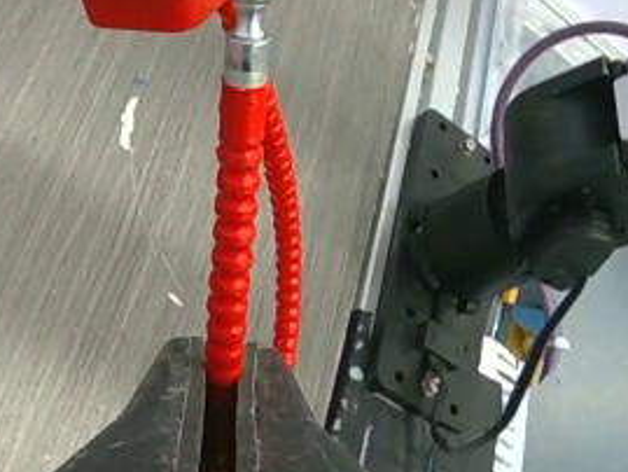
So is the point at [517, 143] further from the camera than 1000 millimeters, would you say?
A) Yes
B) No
B
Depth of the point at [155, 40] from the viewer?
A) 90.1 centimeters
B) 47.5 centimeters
B
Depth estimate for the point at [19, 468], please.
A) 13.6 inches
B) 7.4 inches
A
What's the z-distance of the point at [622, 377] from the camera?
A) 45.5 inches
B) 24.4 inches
B
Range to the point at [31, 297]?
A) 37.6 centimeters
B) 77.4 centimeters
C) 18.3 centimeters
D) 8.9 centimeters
A
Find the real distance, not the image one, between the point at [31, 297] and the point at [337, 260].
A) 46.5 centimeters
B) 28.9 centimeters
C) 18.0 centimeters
C
